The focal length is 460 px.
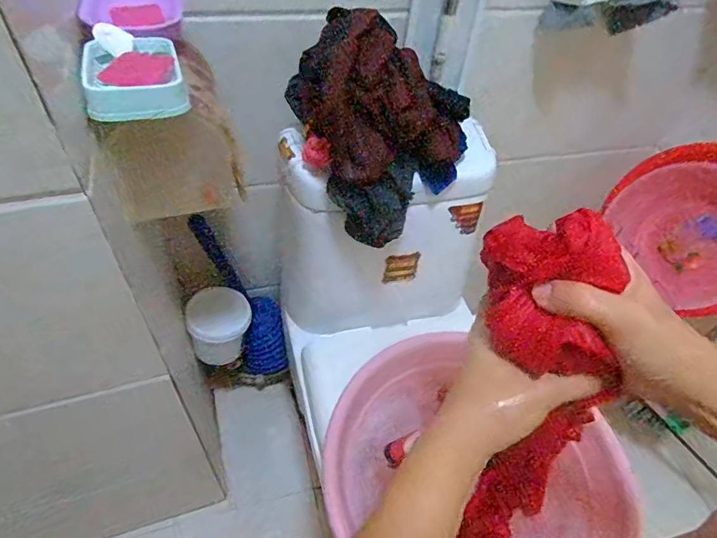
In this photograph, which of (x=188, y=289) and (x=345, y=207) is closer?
(x=345, y=207)

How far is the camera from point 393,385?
0.664m

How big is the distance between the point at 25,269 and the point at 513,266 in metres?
0.570

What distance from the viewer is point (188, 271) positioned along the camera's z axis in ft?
2.956

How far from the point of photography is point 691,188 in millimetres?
918

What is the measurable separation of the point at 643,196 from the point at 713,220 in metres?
0.134

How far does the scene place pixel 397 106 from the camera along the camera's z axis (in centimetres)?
61.3

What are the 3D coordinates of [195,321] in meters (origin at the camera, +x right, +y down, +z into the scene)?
(-0.325, 0.106, 0.915)

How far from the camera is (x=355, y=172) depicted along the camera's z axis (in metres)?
0.632

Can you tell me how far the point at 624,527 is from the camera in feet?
1.808

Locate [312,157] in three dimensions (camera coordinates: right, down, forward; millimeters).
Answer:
(-63, -151, 623)

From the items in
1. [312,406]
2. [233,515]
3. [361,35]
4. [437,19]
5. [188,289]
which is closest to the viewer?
[361,35]

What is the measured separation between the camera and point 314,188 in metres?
0.664

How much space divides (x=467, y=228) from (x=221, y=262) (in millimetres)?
503

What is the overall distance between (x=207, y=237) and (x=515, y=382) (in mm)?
720

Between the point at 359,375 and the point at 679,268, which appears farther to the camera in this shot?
the point at 679,268

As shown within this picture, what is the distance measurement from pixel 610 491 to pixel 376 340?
44.5 centimetres

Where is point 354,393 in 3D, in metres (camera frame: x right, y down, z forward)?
(-0.005, 0.170, 0.626)

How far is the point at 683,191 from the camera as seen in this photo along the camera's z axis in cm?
93.2

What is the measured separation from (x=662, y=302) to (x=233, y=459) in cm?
104.1

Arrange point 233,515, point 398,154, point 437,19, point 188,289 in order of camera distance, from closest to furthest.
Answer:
point 398,154 → point 437,19 → point 188,289 → point 233,515

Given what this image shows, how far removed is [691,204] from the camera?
93.2 cm

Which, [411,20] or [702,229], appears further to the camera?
[702,229]
